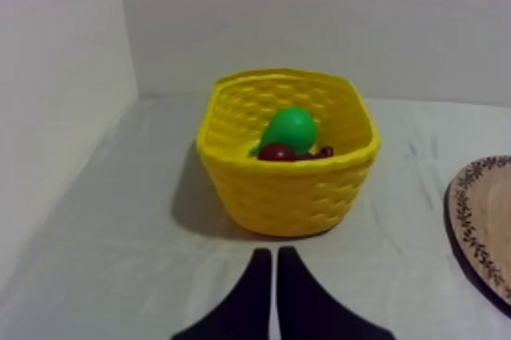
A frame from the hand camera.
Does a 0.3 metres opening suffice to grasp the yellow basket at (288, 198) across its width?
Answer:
Yes
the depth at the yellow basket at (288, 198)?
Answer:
33.6 centimetres
